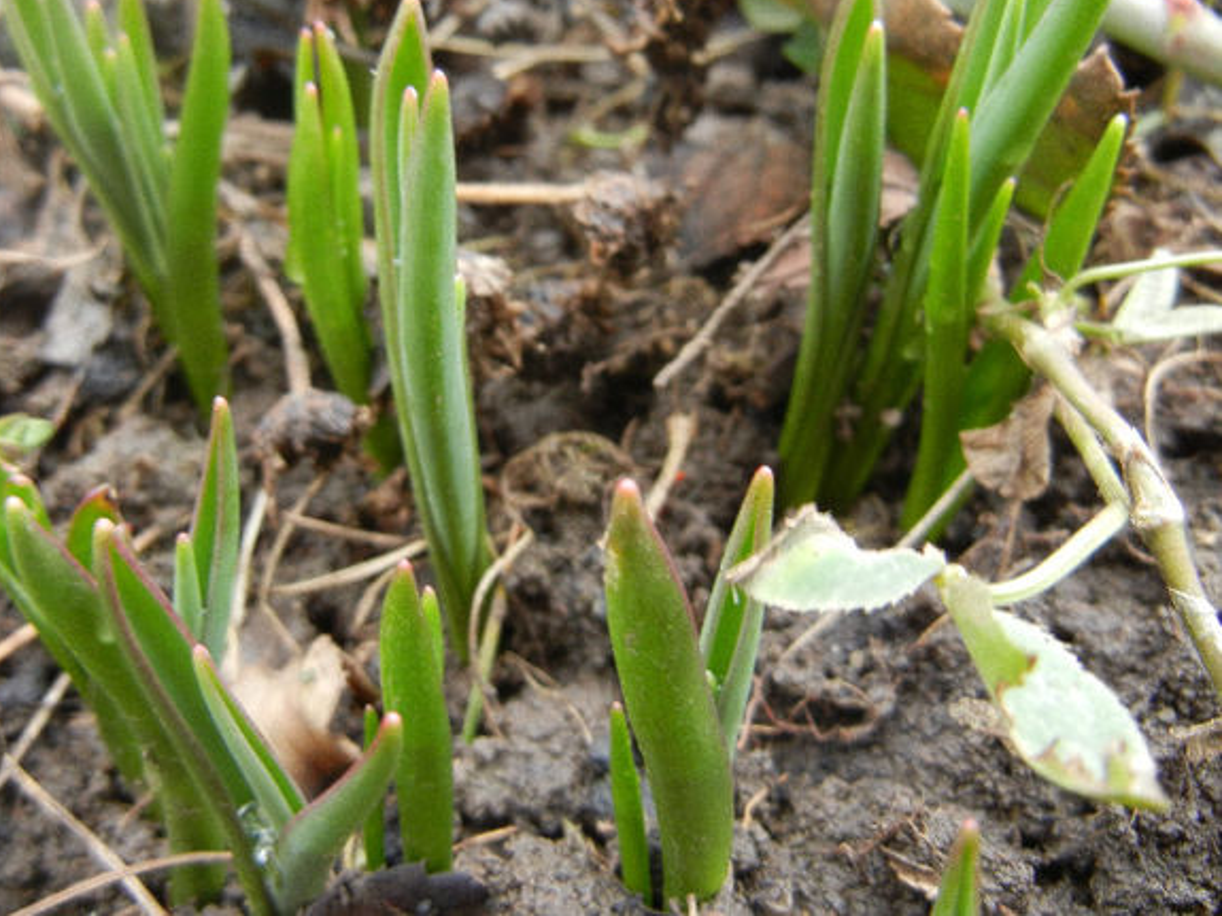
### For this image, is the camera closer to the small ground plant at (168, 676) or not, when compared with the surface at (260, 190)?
yes

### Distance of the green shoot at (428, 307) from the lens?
approx. 7.4 inches

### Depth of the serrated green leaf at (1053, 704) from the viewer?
approx. 6.2 inches

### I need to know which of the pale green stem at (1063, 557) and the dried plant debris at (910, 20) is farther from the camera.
the dried plant debris

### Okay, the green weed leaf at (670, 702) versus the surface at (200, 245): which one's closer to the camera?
the green weed leaf at (670, 702)

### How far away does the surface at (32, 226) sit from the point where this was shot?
approx. 10.8 inches

